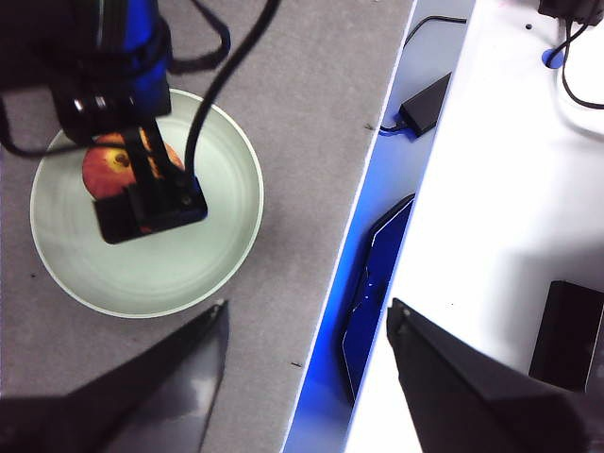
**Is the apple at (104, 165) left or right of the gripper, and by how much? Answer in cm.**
15.0 cm to the left

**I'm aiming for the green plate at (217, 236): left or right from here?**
left

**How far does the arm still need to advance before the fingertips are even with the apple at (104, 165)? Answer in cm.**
19.6 cm

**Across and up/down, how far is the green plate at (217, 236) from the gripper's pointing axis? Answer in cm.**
8.1 cm to the left; 6.8 cm down

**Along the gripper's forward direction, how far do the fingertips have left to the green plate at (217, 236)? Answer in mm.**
235 mm

